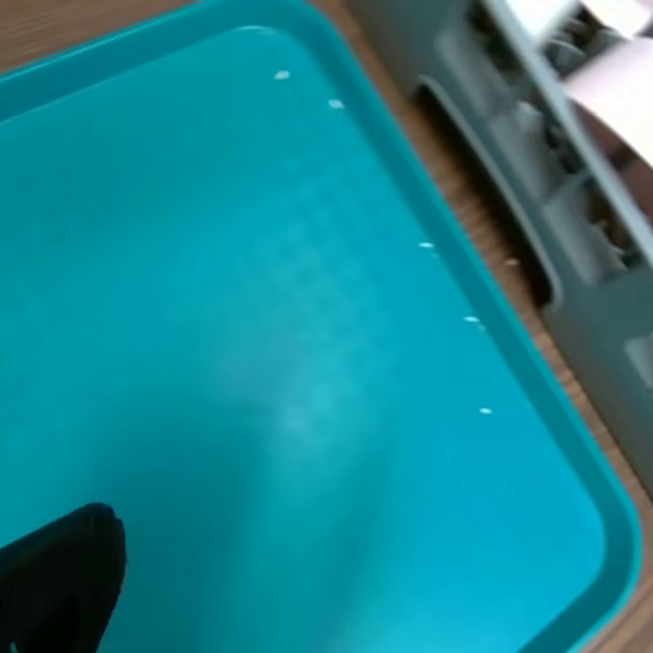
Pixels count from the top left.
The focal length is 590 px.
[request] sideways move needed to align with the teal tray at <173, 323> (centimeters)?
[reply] 12.0 centimeters to the left
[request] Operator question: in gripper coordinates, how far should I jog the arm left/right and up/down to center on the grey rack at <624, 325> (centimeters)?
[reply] 11.3 centimeters to the right and 6.1 centimeters down
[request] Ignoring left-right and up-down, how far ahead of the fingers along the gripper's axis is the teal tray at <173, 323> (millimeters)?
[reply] roughly 203 millimeters
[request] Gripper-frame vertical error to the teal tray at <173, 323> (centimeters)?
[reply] 6.0 centimeters down
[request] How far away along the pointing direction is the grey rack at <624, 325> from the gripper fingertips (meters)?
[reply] roughly 0.204 meters
